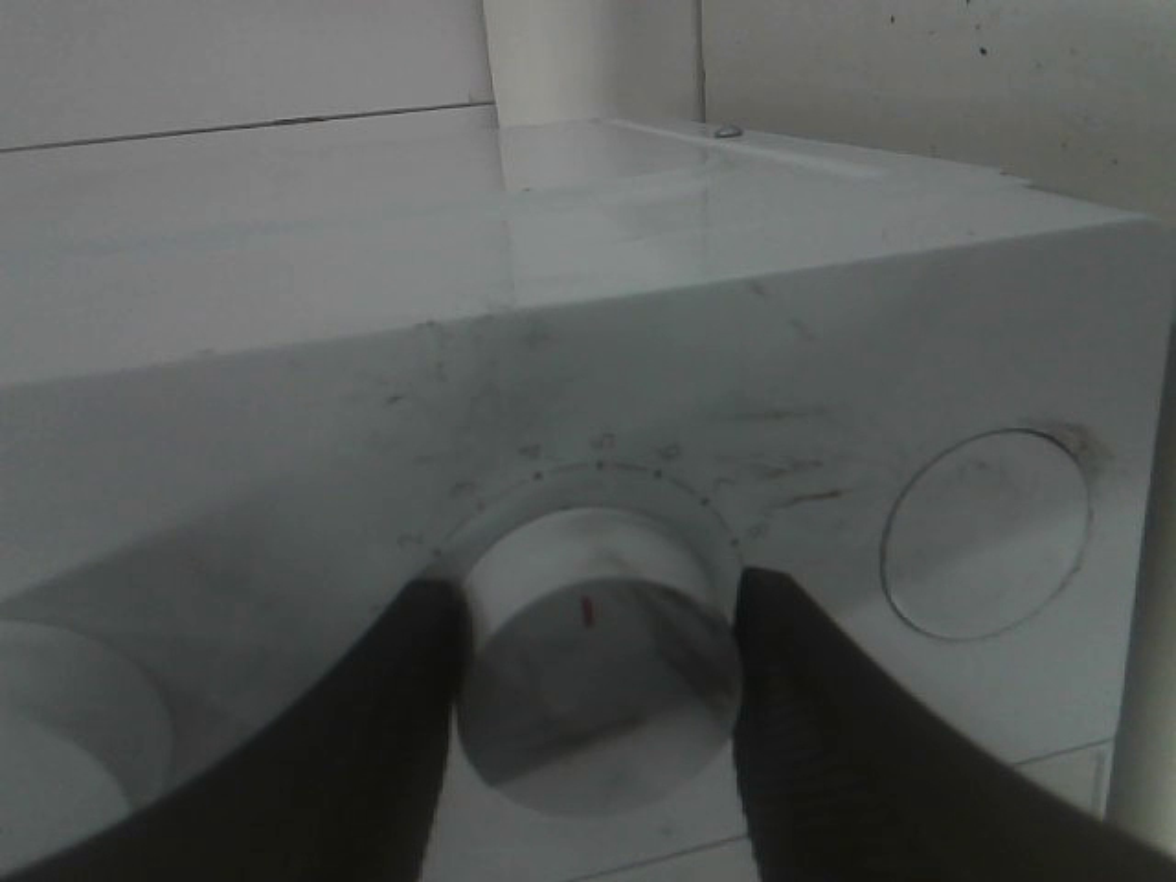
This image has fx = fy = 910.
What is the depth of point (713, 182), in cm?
20.0
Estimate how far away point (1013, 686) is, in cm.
15.0
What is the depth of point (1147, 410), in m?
0.139
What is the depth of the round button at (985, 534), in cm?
13.6
